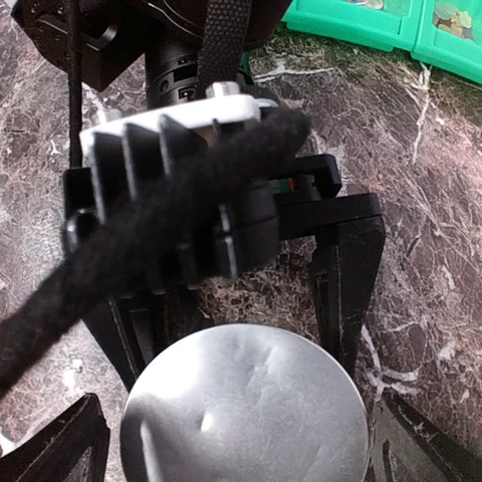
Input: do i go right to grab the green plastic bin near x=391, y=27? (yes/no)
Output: yes
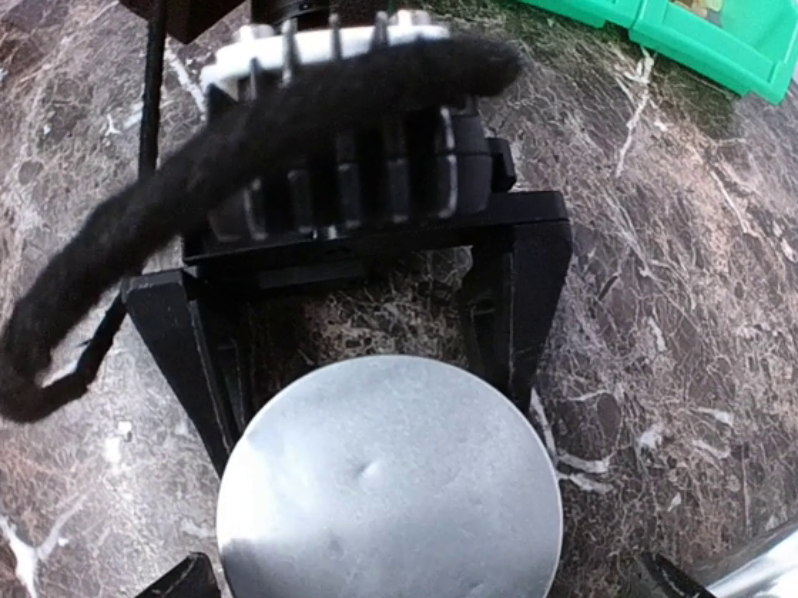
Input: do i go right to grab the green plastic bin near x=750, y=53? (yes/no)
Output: yes
